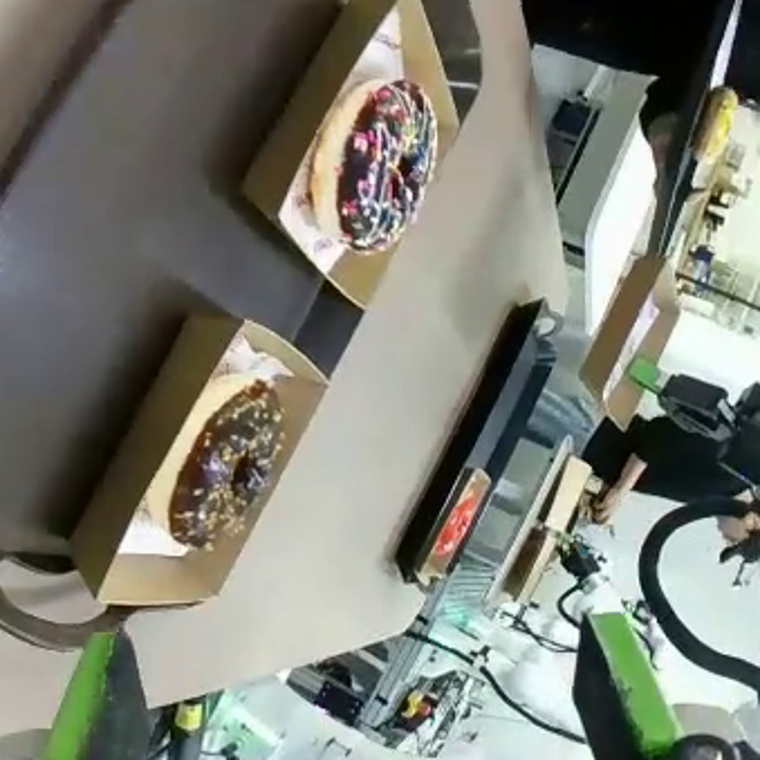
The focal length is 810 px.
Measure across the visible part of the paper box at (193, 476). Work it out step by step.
Real size ≈ 15.1 cm
Opposite edges: (126, 603), (270, 332)
Size in pixels = sqrt((270 - 126)^2 + (603 - 332)^2) = 307 px
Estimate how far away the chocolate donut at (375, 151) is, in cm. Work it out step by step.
Real size ≈ 8.9 cm
Opposite edges: (346, 242), (400, 79)
Size in pixels = sqrt((400 - 346)^2 + (242 - 79)^2) = 172 px
Distance from the camera = focal length * real size / size in pixels = 810 * 8.9 / 172 = 41.9 cm
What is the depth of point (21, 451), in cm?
30.4
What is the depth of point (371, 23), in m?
0.36
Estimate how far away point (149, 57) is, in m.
0.28
